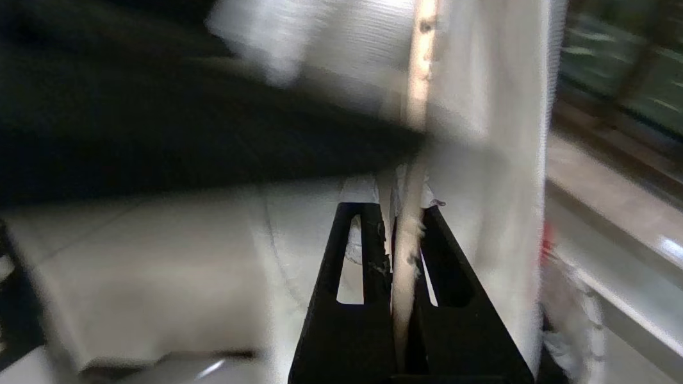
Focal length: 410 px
Q: Give the 3D distance separating pixel (223, 281) and pixel (623, 200). A rough figure will do. Don't use digits.
A: Thirty-four inches
Q: Tell me the distance from the viewpoint to pixel (623, 200). A rough figure will do. Don't use digits.
A: Twenty-six inches
Q: Which object, pixel (607, 85) or pixel (223, 281), has more distance to the camera?
A: Pixel (223, 281)
Q: Let me know the depth of pixel (131, 275). A rough figure will do. Don't use digits.
A: Forty-two inches
